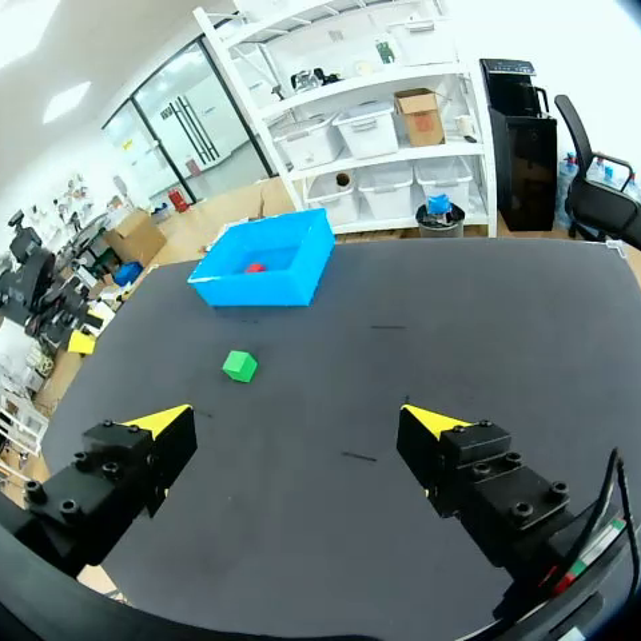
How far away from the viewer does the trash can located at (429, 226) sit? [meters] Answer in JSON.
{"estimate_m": 1.235}

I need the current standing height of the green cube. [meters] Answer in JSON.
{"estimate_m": 0.026}

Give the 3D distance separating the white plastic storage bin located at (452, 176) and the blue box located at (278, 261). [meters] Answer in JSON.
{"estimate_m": 1.263}

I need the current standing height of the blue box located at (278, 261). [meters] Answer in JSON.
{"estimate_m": 0.071}

